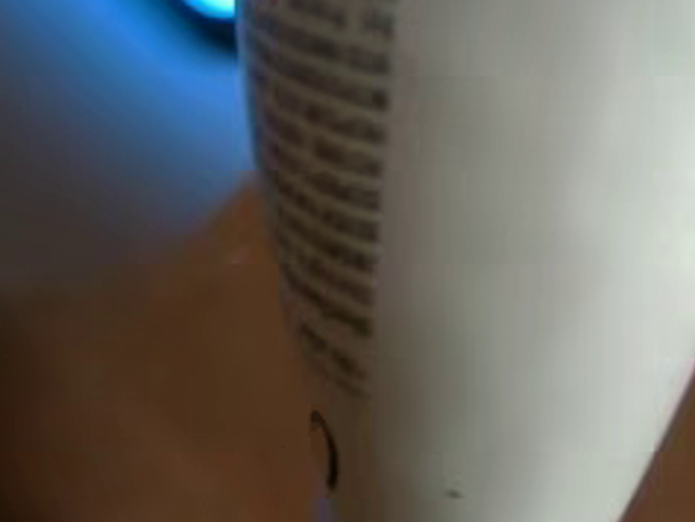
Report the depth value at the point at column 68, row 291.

Measured from the camera, the point at column 68, row 291 is 6.6 in away.

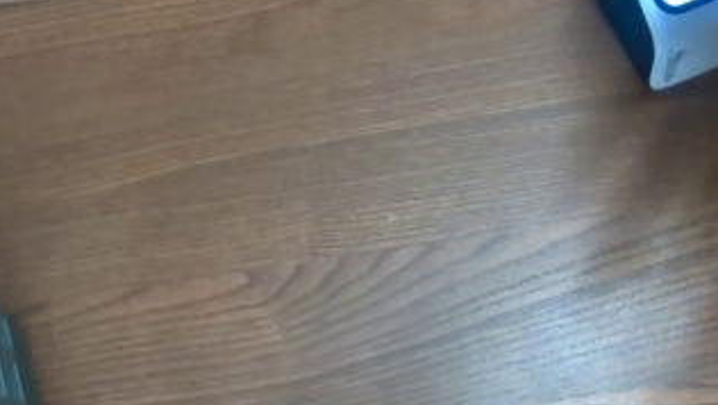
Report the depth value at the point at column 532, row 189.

Measured from the camera, the point at column 532, row 189 is 20.6 in away.

